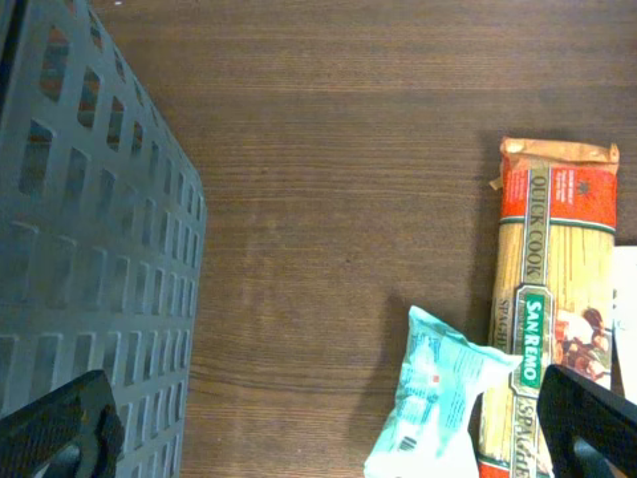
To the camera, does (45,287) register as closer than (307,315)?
Yes

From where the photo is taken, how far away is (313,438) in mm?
343

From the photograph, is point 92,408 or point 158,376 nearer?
point 92,408

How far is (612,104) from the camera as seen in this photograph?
0.374 metres

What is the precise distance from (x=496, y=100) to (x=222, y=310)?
1.013ft

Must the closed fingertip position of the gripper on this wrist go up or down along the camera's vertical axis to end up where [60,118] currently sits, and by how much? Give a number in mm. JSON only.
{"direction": "up", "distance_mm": 79}

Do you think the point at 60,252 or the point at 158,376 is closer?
the point at 60,252

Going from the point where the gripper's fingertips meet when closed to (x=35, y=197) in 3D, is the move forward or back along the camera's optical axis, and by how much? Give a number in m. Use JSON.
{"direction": "forward", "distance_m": 0.055}

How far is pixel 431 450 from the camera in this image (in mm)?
299

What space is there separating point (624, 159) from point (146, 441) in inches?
16.87

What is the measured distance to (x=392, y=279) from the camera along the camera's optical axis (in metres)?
0.364

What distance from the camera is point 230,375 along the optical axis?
0.361 meters

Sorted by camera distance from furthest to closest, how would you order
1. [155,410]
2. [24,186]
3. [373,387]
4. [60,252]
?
1. [373,387]
2. [155,410]
3. [60,252]
4. [24,186]

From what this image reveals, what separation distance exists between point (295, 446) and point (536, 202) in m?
0.272

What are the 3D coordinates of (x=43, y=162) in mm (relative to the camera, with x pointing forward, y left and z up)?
(155, 98, 27)

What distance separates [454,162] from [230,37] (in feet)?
0.828

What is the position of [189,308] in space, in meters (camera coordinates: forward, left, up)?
(0.352, 0.105, -0.057)

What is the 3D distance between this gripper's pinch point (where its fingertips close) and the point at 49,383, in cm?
12.3

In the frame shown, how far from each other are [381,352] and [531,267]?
0.134 m

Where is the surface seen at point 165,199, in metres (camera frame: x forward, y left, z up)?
(0.288, 0.101, 0.026)

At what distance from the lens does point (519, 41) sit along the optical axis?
396mm

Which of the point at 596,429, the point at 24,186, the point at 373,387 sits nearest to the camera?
the point at 596,429

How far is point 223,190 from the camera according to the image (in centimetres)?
39.7

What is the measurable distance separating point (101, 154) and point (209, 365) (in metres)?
0.221

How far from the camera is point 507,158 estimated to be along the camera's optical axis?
0.355 m

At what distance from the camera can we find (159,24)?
443 mm

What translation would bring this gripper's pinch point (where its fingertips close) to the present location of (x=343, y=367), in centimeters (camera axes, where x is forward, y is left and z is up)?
(25.8, -1.9, -7.1)
